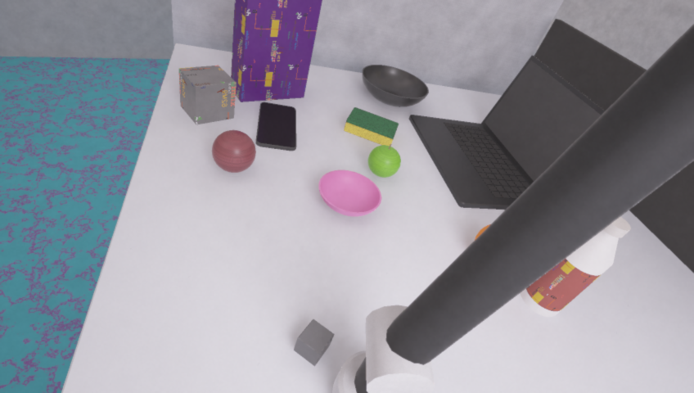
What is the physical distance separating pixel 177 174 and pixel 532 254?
512 mm

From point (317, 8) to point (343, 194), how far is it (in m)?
0.372

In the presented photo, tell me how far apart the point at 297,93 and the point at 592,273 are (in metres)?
0.637

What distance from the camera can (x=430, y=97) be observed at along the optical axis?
40.46 inches

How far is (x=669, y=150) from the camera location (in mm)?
164

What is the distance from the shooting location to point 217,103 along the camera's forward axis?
67.1cm

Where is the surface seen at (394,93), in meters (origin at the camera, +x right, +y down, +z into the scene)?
(0.125, -0.267, 0.976)

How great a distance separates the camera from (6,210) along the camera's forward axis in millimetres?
1425

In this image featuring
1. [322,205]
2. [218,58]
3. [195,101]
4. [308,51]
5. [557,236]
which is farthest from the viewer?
[218,58]

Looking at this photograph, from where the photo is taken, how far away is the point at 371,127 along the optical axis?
2.514 feet

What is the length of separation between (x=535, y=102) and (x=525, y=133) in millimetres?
67

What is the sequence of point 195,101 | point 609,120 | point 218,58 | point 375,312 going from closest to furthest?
point 609,120 < point 375,312 < point 195,101 < point 218,58

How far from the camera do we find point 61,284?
1.269 m

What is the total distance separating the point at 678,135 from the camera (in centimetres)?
16.0

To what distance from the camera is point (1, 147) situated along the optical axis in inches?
64.75

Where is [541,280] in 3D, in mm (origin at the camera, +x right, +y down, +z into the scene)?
(271, 117, 523)

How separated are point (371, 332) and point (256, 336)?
0.154 metres

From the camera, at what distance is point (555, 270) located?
1.647ft

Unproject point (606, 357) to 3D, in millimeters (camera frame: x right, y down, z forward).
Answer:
(355, 220, 512)

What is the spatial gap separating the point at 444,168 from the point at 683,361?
46.3 centimetres

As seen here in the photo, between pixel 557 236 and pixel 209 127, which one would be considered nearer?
pixel 557 236

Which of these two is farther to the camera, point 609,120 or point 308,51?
point 308,51

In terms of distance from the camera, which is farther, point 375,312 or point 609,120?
point 375,312
